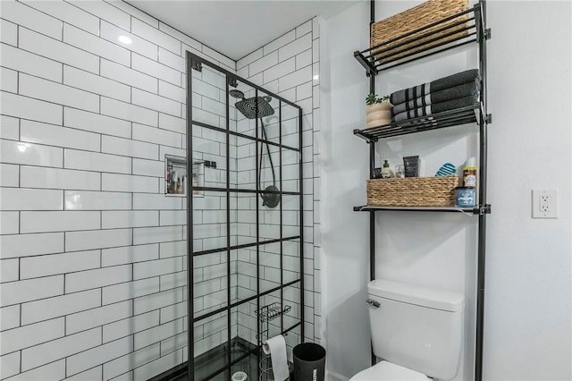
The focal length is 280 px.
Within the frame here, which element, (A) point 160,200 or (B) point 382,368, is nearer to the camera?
(B) point 382,368

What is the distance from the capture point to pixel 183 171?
1833mm

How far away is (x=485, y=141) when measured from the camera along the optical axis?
3.95ft

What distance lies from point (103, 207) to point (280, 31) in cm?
152

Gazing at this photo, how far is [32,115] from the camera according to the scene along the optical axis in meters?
1.25

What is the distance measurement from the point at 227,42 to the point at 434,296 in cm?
198

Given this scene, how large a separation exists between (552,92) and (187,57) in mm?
1498

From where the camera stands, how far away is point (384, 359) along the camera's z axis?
1.35 m

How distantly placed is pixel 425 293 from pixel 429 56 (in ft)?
3.74

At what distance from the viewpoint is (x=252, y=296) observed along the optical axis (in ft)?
4.93

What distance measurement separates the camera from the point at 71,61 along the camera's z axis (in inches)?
53.8

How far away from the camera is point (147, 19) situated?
1.67 m

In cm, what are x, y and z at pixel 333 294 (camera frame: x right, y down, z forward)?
(29, 63, 170)

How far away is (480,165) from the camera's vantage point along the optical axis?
1199 mm

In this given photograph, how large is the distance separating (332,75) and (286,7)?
1.55ft

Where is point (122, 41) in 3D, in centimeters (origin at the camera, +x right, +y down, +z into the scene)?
(-90, -82, 156)

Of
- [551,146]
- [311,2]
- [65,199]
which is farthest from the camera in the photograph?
[311,2]

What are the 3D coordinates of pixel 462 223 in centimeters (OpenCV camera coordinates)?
(80, 15, 128)

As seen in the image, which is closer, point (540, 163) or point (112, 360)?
point (540, 163)

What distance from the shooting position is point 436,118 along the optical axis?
1194 millimetres

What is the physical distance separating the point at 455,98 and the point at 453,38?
0.37m

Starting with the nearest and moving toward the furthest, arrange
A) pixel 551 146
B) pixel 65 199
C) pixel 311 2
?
1. pixel 551 146
2. pixel 65 199
3. pixel 311 2
